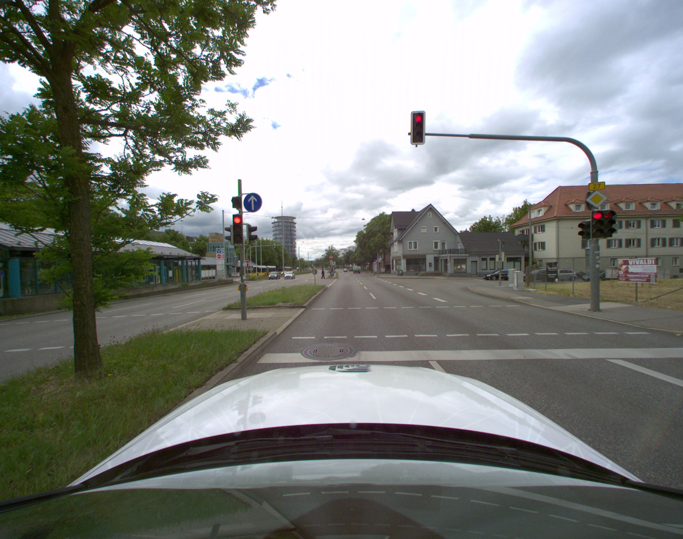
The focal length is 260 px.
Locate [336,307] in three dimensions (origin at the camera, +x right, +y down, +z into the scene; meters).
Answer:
(-0.38, 1.55, 10.23)

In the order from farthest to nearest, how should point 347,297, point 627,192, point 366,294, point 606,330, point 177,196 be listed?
point 627,192 > point 366,294 > point 347,297 > point 606,330 > point 177,196

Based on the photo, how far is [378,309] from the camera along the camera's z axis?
31.2 feet

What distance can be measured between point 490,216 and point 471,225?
3.73 metres

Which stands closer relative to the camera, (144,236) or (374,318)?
(144,236)

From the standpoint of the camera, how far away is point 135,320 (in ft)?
28.9

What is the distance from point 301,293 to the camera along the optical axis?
42.1 feet

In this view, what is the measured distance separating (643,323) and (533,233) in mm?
45502

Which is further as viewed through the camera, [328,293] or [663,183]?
[663,183]

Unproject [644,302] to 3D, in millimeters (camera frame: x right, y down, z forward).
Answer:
(10261, 1167, 8781)

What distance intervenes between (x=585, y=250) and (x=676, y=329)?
44909 mm

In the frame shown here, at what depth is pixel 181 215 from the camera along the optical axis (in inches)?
147

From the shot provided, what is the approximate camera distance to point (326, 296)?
14.2 m

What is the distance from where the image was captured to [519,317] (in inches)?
308

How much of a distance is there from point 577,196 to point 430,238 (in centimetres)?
2456

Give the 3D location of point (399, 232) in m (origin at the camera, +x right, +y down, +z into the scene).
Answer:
(9.73, -6.51, 47.06)

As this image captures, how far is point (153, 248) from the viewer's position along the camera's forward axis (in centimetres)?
358

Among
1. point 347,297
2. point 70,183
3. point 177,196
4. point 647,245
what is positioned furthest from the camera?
point 647,245

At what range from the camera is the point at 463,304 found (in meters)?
10.5

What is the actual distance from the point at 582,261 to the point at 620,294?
38.3 metres

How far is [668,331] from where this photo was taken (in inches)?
231

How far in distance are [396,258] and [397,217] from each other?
7.64 metres

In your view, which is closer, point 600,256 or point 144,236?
point 144,236
